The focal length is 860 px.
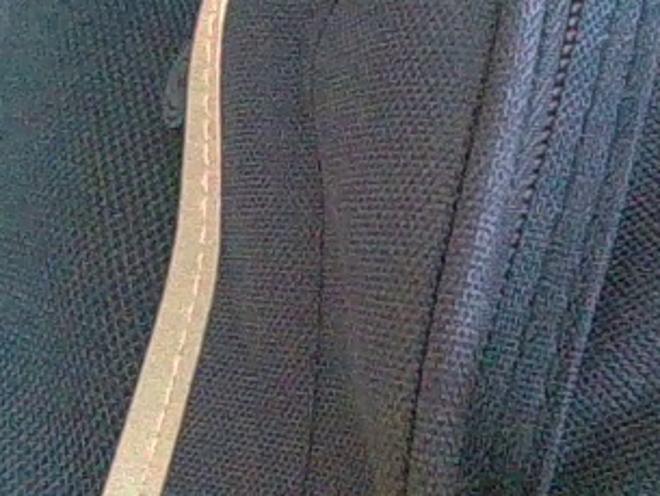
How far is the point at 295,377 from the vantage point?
0.113 m

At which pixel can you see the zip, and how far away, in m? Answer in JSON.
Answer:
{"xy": [535, 217], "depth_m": 0.089}

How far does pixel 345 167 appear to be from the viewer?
0.099 meters

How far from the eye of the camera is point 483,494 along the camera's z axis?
0.299 feet

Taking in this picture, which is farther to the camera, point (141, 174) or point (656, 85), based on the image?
point (141, 174)

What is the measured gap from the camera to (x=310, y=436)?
111 millimetres

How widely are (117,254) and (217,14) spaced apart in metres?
0.039

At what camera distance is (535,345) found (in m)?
0.092

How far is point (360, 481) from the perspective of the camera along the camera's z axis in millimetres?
102

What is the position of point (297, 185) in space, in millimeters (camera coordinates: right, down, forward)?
(-4, -8, 116)

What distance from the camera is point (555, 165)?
9.0 centimetres

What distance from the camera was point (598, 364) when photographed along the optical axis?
96 millimetres

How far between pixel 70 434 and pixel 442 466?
0.225 feet

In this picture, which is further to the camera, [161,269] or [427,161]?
[161,269]

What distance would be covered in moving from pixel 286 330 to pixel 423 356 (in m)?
0.034

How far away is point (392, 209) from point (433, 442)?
0.082ft

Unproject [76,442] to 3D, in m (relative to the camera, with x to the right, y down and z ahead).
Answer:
(-0.037, 0.028, 0.128)
